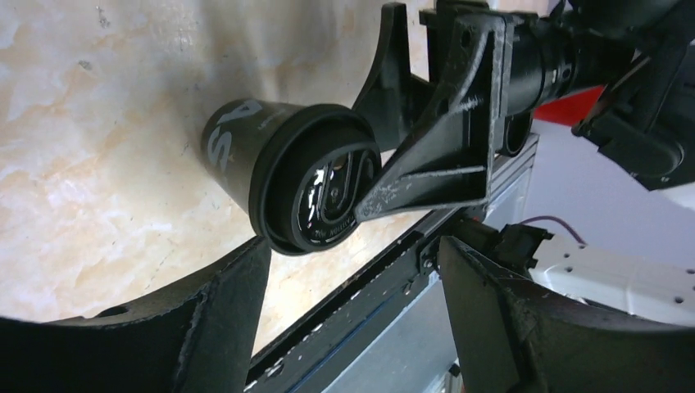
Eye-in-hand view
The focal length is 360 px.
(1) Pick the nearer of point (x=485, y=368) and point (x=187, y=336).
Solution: point (x=187, y=336)
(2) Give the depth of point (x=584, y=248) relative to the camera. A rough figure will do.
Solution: 44 centimetres
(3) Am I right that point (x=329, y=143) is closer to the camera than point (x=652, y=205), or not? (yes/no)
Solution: yes
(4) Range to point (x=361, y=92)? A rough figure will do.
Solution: 26 centimetres
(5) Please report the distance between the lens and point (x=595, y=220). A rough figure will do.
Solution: 73 centimetres
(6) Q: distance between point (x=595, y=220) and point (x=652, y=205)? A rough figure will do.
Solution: 11 centimetres
